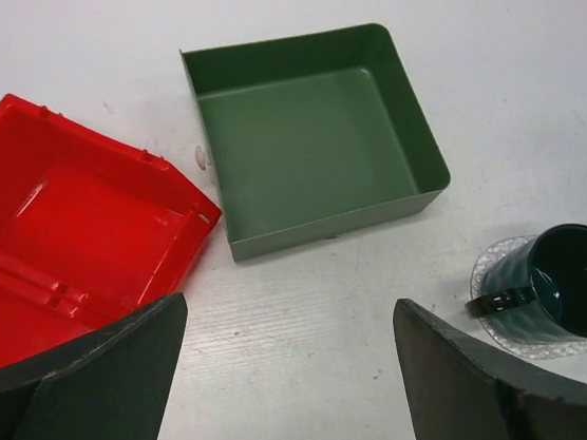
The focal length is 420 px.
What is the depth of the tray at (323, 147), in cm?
39.7
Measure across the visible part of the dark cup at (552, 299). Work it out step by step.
Real size ≈ 8.4 cm
Endpoints: (549, 229), (555, 340)
Size in the image = √((555 - 549)² + (340 - 229)²) = 111 px
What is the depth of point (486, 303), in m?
0.311
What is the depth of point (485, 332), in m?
0.378
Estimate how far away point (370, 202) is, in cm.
40.1
